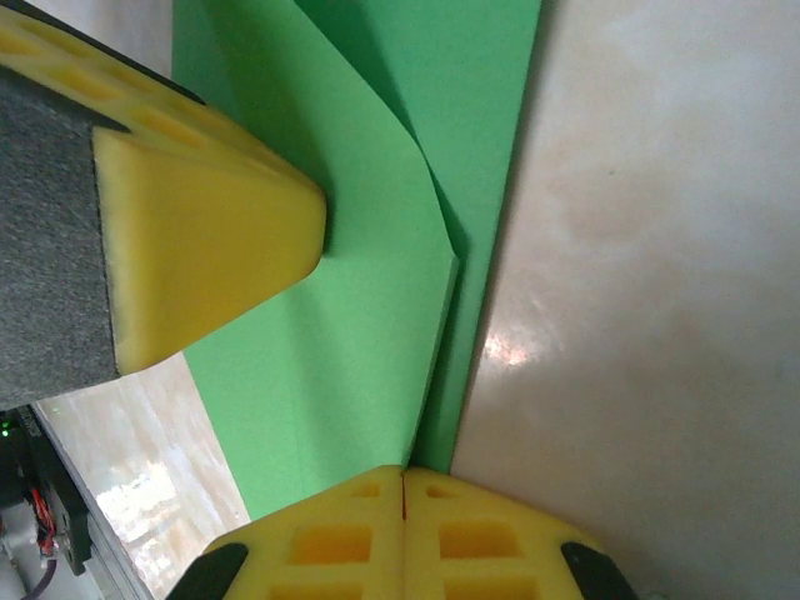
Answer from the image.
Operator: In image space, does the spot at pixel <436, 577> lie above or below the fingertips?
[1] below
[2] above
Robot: [1] below
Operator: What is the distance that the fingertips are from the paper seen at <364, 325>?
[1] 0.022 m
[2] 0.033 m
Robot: [2] 0.033 m
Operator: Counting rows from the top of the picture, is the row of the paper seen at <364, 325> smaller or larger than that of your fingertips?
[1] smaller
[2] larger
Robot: [1] smaller
